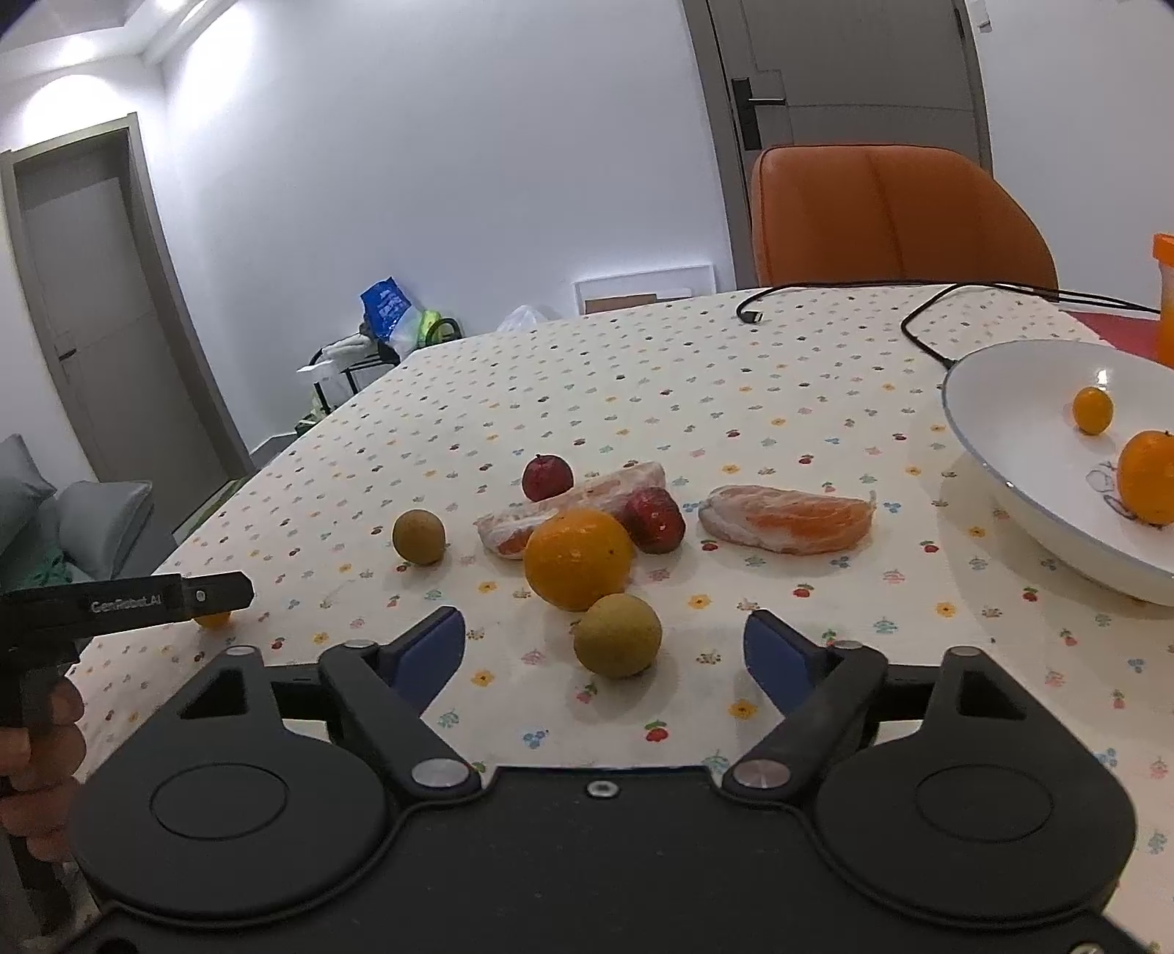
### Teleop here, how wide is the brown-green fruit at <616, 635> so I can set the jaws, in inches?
I'd say 1.1 in.

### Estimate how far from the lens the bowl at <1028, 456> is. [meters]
Maybe 0.201 m.

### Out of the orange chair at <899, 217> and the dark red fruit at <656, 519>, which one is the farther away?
The farther one is the orange chair.

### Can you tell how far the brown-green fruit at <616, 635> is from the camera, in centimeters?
Looks like 15.9 cm.

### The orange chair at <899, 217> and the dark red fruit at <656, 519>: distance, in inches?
That's roughly 25.0 in.

